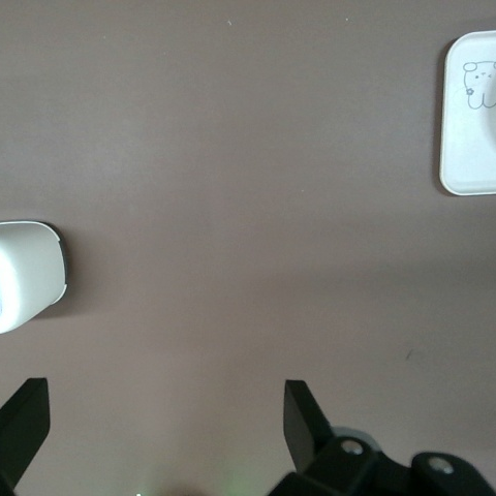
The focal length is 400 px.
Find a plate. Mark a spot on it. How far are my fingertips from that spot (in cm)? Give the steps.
Where the fingertips would meet: at (166, 403), depth ≈ 16.4 cm
Plate: at (481, 102), depth ≈ 56.6 cm
Forward = object depth - fingertip depth = 56.6 - 16.4 = 40.2 cm
Right of the fingertips ≈ 42.4 cm
Down from the fingertips ≈ -27.6 cm
Total distance = √(forward² + right² + down²) = √(40.2² + 42.4² + (-27.6)²) = 64.6 cm
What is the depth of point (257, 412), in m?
0.663
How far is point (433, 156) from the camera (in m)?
0.584
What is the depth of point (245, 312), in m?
0.636
